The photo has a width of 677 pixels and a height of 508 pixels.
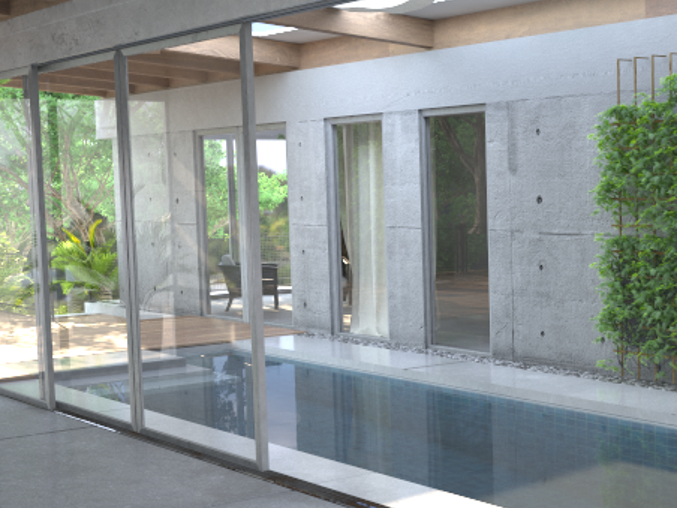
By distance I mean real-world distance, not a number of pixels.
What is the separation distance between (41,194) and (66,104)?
2.68 feet

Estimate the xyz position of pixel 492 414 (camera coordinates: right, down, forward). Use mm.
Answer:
(1194, 1251, 10278)

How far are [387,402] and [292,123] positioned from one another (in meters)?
5.59

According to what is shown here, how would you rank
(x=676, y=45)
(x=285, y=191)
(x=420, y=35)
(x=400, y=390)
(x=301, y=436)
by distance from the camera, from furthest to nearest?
(x=285, y=191), (x=420, y=35), (x=400, y=390), (x=676, y=45), (x=301, y=436)

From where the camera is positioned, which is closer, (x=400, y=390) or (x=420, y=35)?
(x=400, y=390)

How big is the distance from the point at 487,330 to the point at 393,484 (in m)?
5.44

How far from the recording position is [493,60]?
41.4 ft

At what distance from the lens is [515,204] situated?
12458 millimetres

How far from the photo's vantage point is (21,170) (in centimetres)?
1120

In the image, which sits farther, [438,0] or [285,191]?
[285,191]

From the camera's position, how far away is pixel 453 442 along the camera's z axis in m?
9.22

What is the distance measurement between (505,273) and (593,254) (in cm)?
126

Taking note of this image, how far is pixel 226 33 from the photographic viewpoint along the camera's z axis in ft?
27.2

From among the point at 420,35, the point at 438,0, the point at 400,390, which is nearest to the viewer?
the point at 400,390

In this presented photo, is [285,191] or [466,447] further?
[285,191]

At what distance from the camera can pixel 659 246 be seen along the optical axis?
10.6 meters

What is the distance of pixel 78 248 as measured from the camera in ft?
34.5

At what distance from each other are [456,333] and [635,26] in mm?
3899

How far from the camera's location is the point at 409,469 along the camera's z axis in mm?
8424

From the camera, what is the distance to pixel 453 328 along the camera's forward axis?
13.5 m

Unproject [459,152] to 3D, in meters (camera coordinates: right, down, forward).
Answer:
(1.21, -1.02, 13.27)

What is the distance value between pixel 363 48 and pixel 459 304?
3.17 m

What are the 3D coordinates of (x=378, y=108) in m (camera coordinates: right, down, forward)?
(0.43, -1.55, 14.32)
